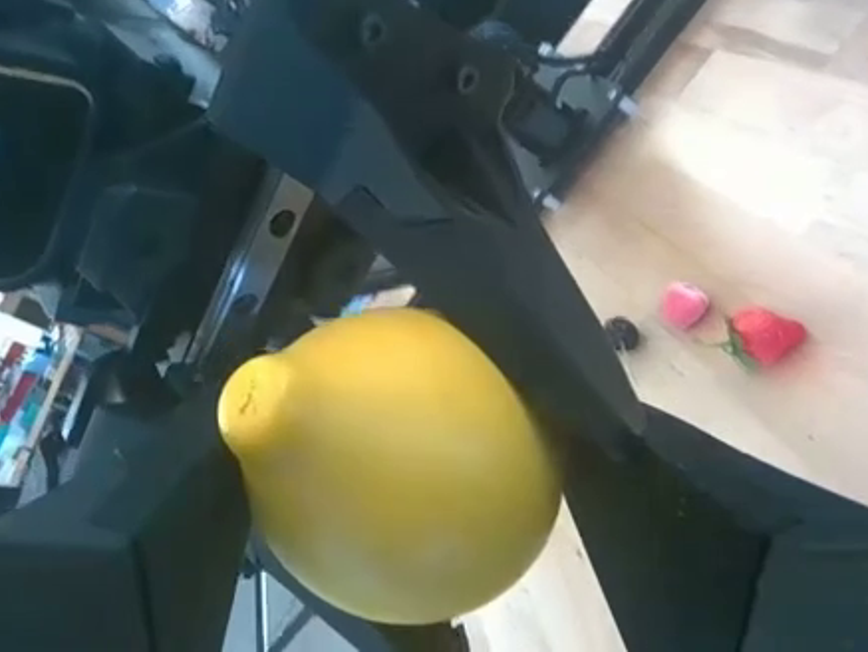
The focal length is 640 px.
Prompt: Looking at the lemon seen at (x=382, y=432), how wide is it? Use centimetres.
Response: 4.0 centimetres

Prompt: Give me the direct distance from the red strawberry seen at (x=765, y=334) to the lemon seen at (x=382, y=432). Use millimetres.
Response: 347 millimetres

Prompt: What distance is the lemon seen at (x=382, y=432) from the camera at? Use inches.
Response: 3.3 inches

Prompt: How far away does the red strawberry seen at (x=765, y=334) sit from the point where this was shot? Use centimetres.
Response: 35.1 centimetres

